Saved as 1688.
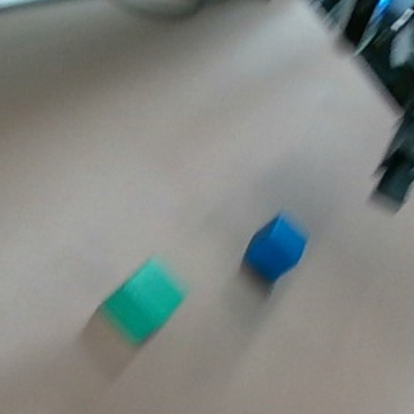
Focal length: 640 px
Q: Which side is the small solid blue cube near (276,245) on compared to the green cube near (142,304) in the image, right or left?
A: right
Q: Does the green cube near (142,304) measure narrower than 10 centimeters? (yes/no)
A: Yes.
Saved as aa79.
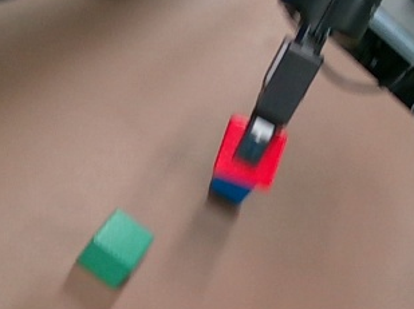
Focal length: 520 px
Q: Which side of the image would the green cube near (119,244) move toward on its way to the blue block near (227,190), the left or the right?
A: right
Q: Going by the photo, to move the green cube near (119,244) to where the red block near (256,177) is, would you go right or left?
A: right
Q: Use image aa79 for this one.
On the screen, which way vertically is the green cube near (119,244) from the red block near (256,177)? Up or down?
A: down
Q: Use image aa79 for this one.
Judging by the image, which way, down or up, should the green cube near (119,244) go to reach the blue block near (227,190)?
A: up
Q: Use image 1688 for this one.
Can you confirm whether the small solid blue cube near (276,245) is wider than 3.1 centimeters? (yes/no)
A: Yes.
